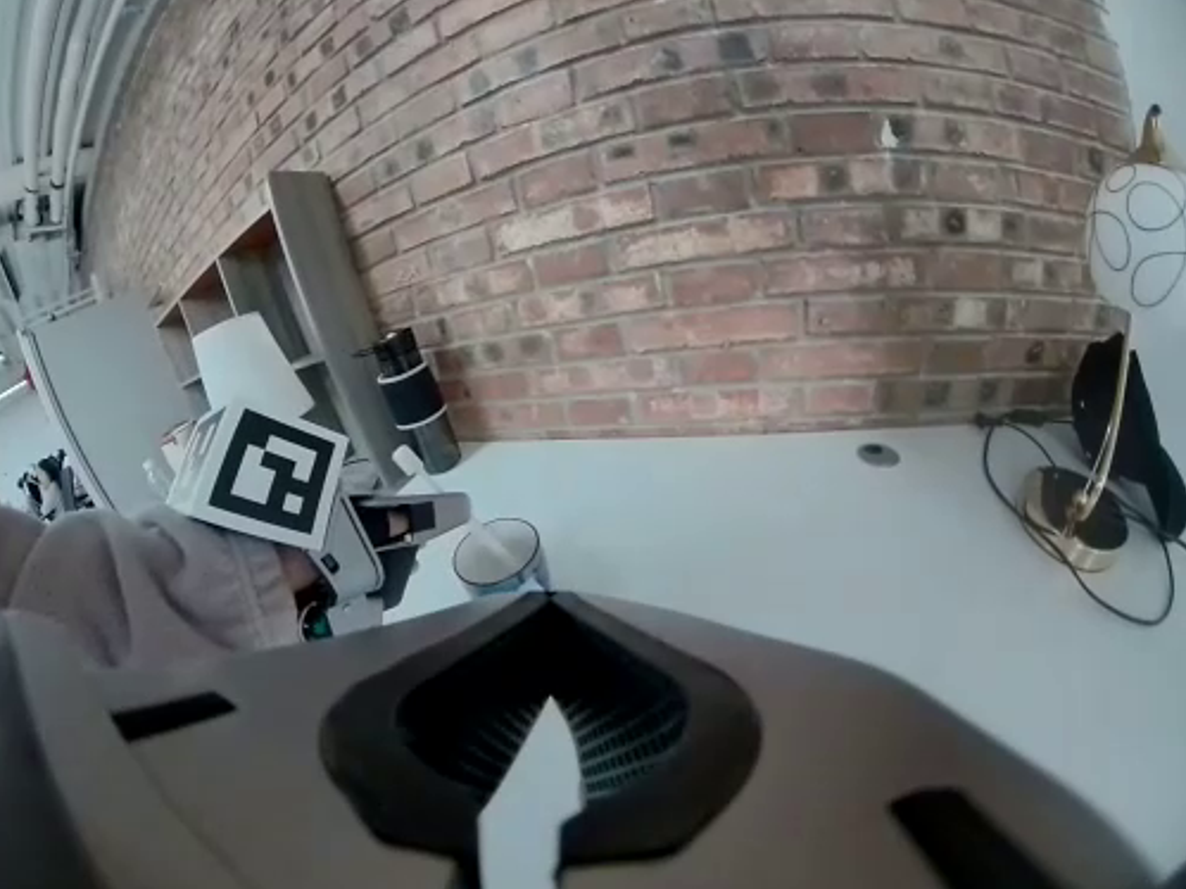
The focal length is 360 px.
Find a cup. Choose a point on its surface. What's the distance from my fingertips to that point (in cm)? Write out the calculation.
Where the fingertips would meet: pixel (526, 594), depth ≈ 10.7 cm
Cup: pixel (500, 557), depth ≈ 29.3 cm
Forward = object depth - fingertip depth = 29.3 - 10.7 = 18.6 cm
Right of the fingertips ≈ -3.4 cm
Down from the fingertips ≈ 5.9 cm
Total distance = √(forward² + right² + down²) = √(18.6² + (-3.4)² + 5.9²) = 19.8 cm
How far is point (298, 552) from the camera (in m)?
0.154
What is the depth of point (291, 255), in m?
0.478
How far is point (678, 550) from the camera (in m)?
0.373
